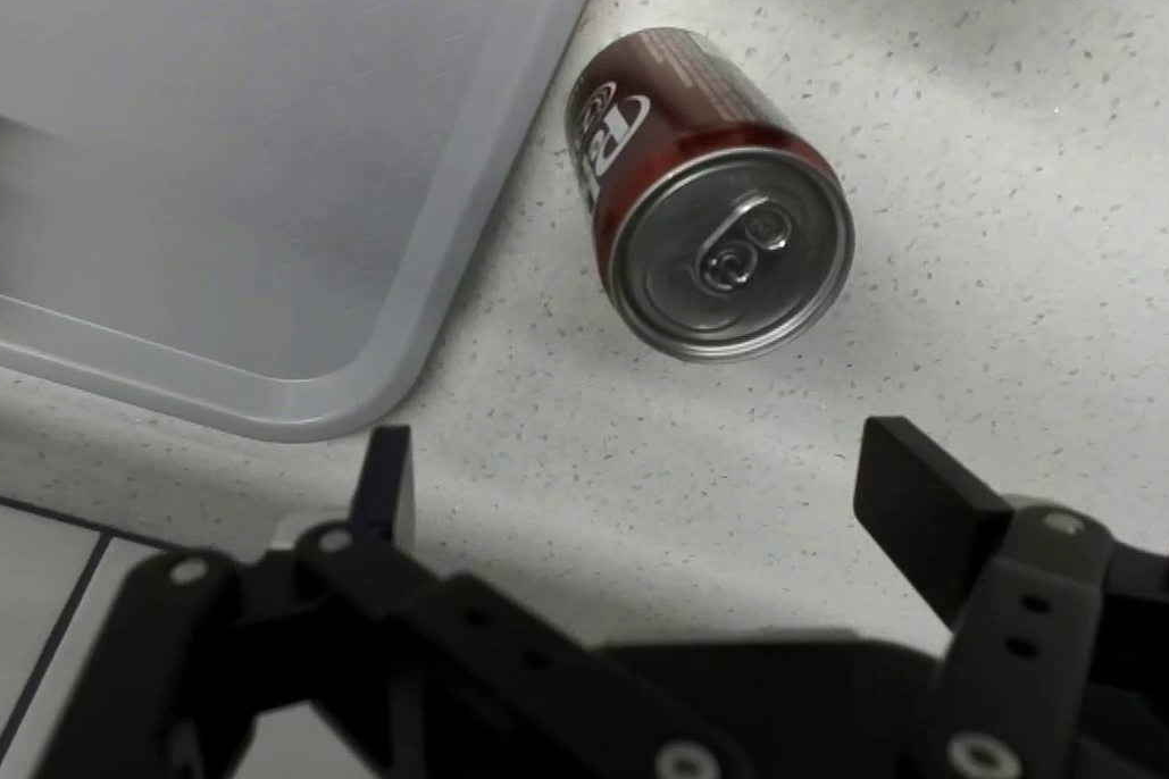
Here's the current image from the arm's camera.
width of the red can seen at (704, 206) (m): 0.051
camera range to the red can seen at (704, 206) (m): 0.178
